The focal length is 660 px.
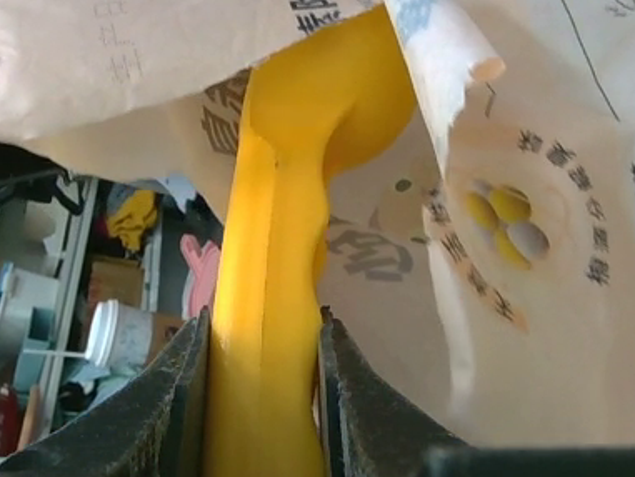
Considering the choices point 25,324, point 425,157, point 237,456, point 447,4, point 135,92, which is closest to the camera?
point 237,456

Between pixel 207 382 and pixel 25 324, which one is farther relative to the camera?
pixel 25 324

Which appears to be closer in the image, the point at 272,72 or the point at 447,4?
the point at 447,4

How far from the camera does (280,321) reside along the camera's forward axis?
12.6 centimetres

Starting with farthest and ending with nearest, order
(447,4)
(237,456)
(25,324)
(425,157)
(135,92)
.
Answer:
(25,324)
(425,157)
(135,92)
(447,4)
(237,456)

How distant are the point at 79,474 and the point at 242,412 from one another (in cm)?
4.8

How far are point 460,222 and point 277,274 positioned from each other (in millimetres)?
38

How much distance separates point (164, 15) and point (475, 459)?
147mm

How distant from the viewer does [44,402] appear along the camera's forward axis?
2175 mm

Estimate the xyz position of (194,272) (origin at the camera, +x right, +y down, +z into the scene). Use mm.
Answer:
(-171, 47, 899)

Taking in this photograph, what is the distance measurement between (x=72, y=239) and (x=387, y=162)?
8.232 ft

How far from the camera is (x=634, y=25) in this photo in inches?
5.90

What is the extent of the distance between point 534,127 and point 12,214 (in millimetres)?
2701

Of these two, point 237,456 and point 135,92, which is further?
point 135,92

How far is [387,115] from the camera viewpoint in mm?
170

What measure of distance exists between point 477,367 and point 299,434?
4.1cm

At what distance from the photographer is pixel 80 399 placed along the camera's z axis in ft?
7.449

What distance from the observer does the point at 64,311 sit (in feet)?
7.374

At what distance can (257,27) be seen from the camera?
0.157 m

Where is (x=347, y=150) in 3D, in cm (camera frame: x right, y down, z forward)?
(0.8, -2.2, 17.0)

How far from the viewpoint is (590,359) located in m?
0.136

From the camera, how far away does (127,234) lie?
8.569ft

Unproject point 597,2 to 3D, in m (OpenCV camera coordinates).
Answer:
(0.064, -0.054, 0.151)
